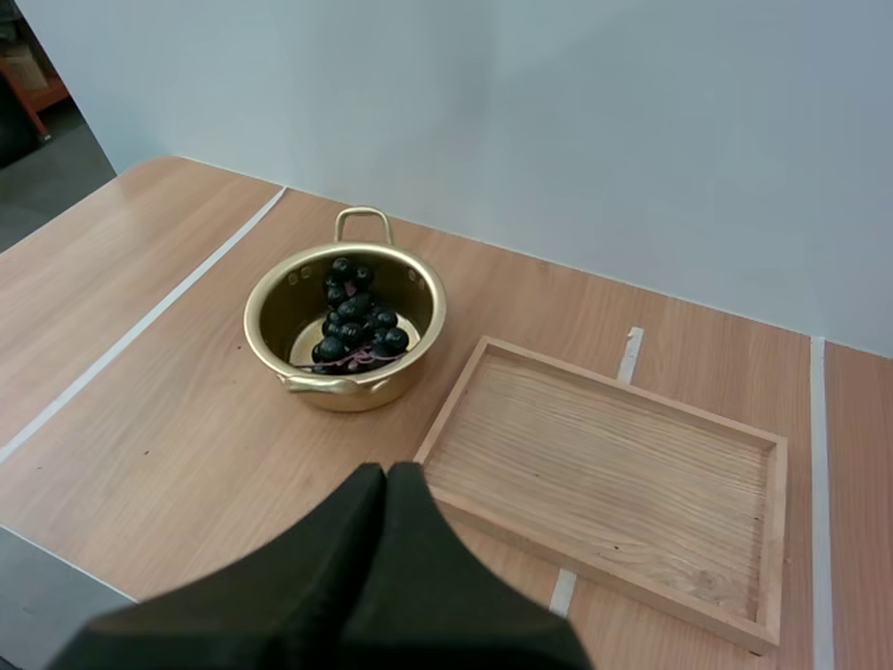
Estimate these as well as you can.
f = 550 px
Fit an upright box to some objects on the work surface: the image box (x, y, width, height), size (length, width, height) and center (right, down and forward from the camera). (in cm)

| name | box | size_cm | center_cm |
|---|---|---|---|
| wooden tray | [416, 338, 371, 315] | [26.1, 16.3, 2.3] | [11.8, 10.5, 41.8] |

